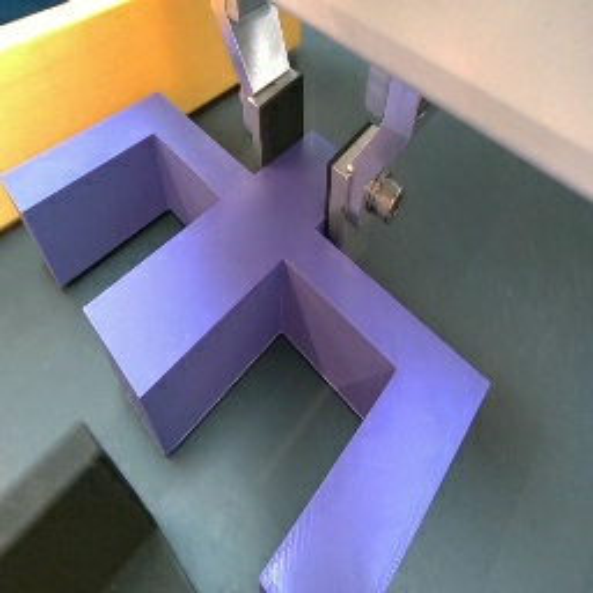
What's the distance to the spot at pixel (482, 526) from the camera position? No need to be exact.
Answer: 11 cm.
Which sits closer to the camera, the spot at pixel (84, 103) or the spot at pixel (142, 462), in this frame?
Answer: The spot at pixel (142, 462).
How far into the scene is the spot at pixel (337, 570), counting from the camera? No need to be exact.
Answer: 8 cm.
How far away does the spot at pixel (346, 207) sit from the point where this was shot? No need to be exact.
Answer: 12 cm.
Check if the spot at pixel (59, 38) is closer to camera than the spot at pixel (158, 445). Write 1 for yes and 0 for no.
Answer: 0
